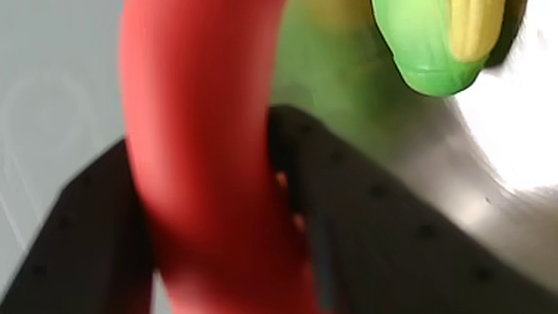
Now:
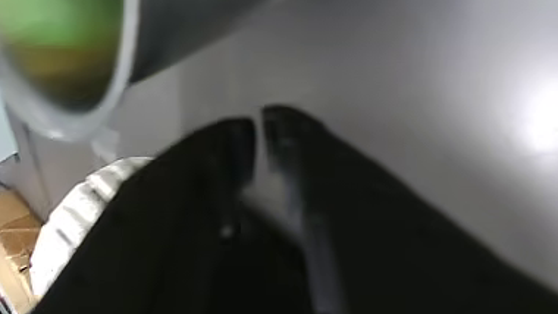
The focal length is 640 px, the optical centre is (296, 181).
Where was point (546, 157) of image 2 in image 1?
out of view
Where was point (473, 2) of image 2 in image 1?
out of view
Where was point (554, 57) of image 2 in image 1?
out of view
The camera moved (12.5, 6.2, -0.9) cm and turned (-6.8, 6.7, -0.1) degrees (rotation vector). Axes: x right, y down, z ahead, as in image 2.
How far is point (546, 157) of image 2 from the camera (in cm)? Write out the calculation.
Same point in image 1: out of view, so can't triangulate
Estimated depth ≈ 19.9 cm
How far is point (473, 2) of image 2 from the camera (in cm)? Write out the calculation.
Same point in image 1: out of view, so can't triangulate
Estimated depth ≈ 19.0 cm
